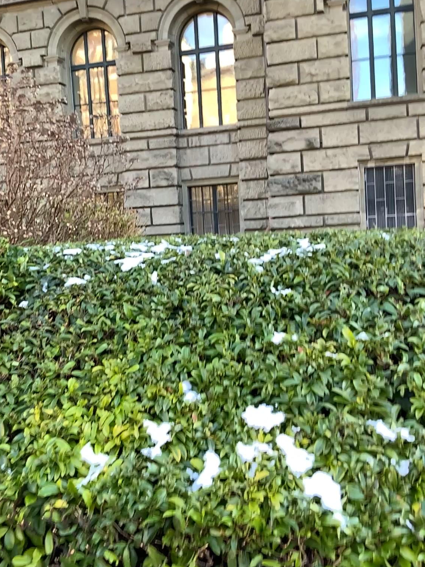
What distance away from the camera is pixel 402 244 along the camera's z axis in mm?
3272

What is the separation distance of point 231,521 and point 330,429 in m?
0.48

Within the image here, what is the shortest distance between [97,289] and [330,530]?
1666 mm

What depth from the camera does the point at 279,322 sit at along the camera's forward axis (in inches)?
104

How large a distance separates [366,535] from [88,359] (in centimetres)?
132

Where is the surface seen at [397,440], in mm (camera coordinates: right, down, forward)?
(614, 522, 2034)

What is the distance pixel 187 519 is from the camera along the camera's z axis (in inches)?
76.3

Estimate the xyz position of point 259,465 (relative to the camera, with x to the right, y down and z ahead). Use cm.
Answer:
(16, 61, 204)

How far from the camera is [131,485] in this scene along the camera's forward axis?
206 centimetres

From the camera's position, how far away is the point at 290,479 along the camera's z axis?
78.2 inches

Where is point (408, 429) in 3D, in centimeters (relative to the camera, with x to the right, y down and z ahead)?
(66, 49, 206)

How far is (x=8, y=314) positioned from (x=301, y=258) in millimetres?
1502

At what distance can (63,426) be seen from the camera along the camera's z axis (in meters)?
2.28

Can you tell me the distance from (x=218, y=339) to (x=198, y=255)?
87 cm

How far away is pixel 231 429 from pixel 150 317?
75 centimetres

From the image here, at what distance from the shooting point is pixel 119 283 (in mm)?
3013

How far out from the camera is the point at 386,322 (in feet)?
8.36

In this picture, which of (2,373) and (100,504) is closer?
(100,504)

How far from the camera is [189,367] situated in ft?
8.05
